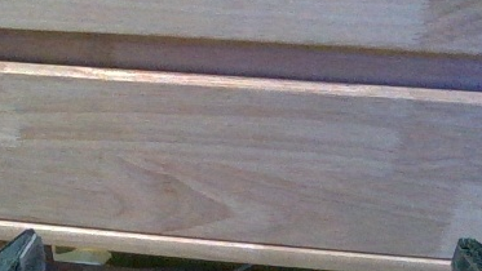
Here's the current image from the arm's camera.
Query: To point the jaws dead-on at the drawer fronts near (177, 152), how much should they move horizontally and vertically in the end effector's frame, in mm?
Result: 23 mm to the left; 97 mm down
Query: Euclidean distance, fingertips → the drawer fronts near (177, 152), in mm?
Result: approx. 224 mm
